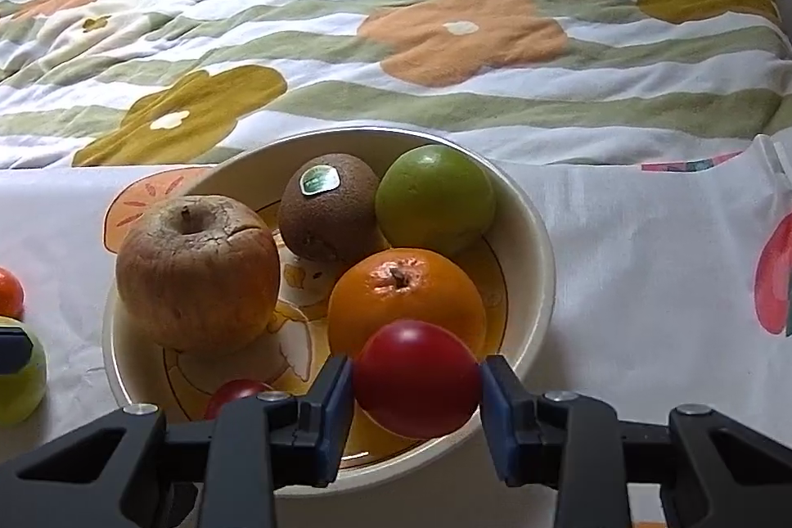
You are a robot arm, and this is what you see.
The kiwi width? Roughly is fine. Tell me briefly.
2 inches, roughly.
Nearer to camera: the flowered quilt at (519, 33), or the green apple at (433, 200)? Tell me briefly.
The green apple.
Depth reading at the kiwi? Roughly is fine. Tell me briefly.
It's about 11 inches away.
